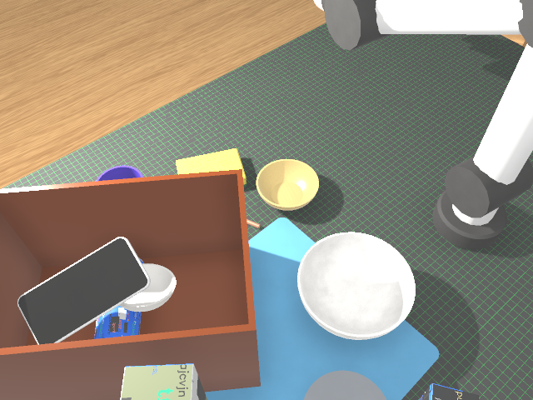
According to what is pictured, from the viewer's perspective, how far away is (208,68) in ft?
6.434

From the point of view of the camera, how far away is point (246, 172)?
0.798m

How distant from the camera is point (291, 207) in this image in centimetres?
71.2

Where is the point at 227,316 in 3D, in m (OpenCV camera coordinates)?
(-0.051, 0.153, 0.640)

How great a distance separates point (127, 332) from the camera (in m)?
0.579

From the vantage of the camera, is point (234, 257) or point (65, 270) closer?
point (65, 270)

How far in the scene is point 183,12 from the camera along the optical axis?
2215mm

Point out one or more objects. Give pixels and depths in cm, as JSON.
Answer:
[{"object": "bowl", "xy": [356, 285], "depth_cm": 66.4}]

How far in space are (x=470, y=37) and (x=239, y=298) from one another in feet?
2.474

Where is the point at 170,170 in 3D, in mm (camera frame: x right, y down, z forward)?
(-159, -49, 803)

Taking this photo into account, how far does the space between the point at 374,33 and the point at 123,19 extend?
1.879m

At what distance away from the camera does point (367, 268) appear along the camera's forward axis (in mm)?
669

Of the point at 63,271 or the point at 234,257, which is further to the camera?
the point at 234,257

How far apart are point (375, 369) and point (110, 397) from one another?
0.318m

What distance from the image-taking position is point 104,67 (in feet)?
6.478

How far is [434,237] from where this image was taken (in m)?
0.715

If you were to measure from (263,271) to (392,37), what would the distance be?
2.014 ft
